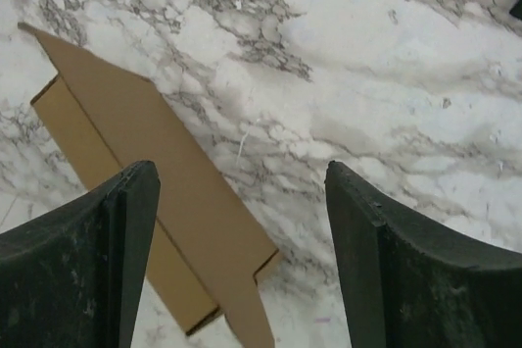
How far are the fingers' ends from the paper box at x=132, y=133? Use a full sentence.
From the fingertips, the distance to the paper box at x=132, y=133 comes to 0.120 m.
